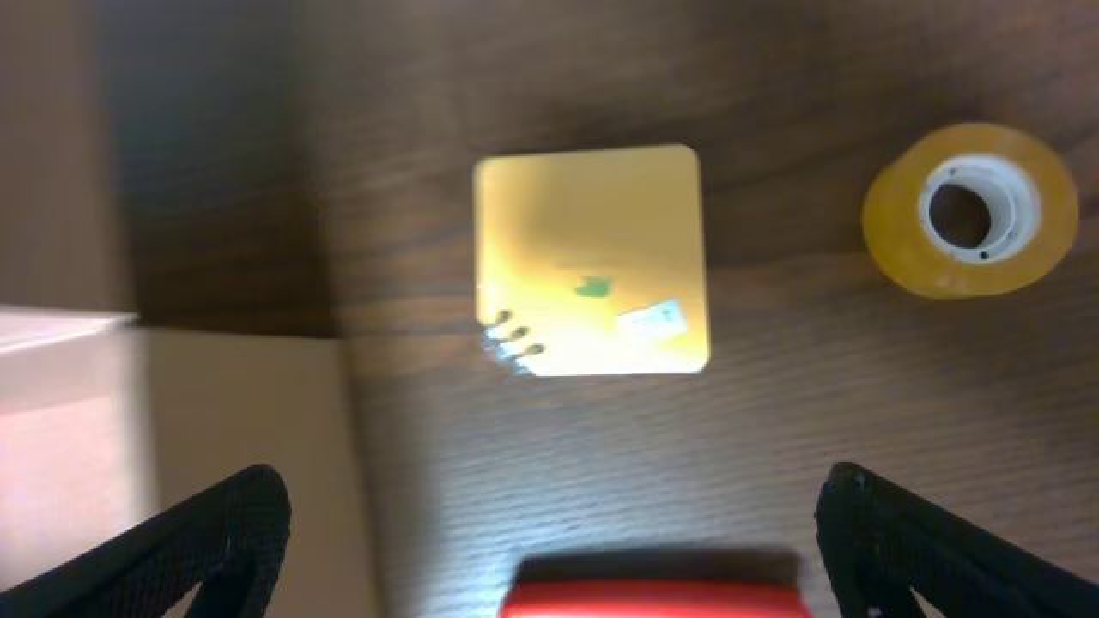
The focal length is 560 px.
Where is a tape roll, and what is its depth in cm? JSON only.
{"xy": [986, 160], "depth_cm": 17.6}
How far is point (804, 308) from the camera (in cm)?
19.9
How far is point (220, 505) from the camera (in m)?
0.080
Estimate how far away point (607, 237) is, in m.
0.198
